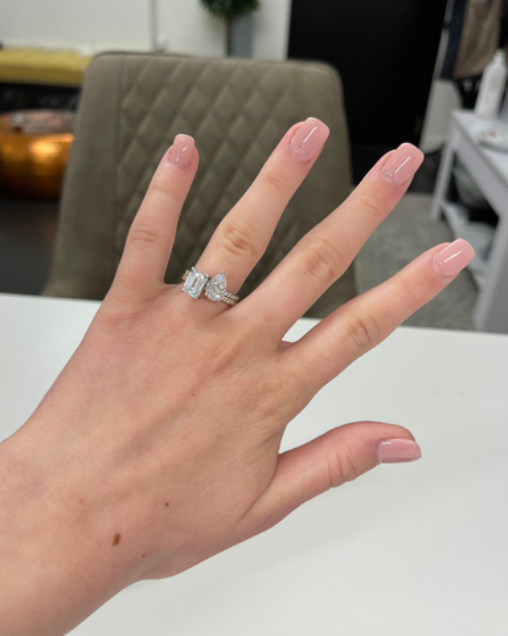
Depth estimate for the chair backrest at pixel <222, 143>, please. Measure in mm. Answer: Looks like 1182 mm.
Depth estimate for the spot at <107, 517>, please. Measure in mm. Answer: Looks like 603 mm.
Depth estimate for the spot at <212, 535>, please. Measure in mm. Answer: Looks like 625 mm.
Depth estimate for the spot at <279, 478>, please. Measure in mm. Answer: Looks like 649 mm.
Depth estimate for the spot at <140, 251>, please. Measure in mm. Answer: Looks like 706 mm.
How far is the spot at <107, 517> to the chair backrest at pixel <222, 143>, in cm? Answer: 74.4 cm
